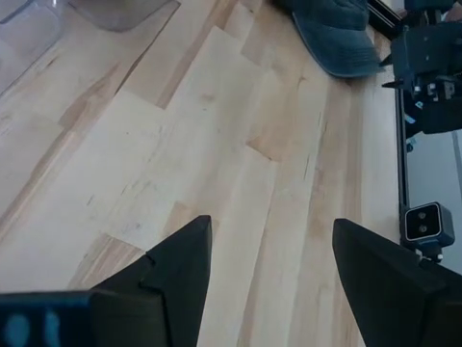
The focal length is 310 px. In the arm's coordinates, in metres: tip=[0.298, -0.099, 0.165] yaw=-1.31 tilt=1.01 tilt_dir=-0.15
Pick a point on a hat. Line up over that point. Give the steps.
Hat: at (329, 19)
Where the gripper would land: (147, 298)
Error right in the picture: about 0.181 m
Error up in the picture: about 0.385 m
Picture right, in the arm's axes = (cos(yaw), sin(yaw)) = (cos(-1.31), sin(-1.31)) = (0.258, -0.966)
Picture up, in the arm's axes = (-sin(yaw), cos(yaw)) = (0.966, 0.258)
Move = error right * picture right + error up * picture up = 0.181 * (0.258, -0.966) + 0.385 * (0.966, 0.258) = (0.419, -0.076) m
Target = tip + move = (0.298, -0.099) + (0.419, -0.076) = (0.717, -0.175) m
Length of the move = sqrt(0.419^2 + (-0.076)^2) = 0.426 m
Lined up already (within 0.02 m)? 0.426 >= 0.02, so no
